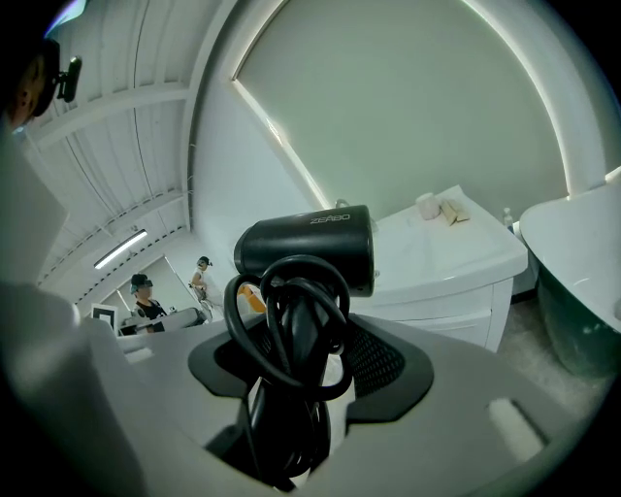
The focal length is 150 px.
Prompt: how much further is the spot at (x=232, y=153) than the spot at (x=255, y=132) from the cam
Response: around 24.1 centimeters

Prompt: how much further is the spot at (x=220, y=182) than the hair dryer at (x=309, y=250) from the cam
Response: around 131.1 centimeters

Prompt: how much further is the spot at (x=255, y=215) than the spot at (x=376, y=115) from the cam
Response: around 75.6 centimeters

Prompt: Compare the depth of the spot at (x=220, y=336) and the spot at (x=385, y=212). Which is farther?
Response: the spot at (x=385, y=212)

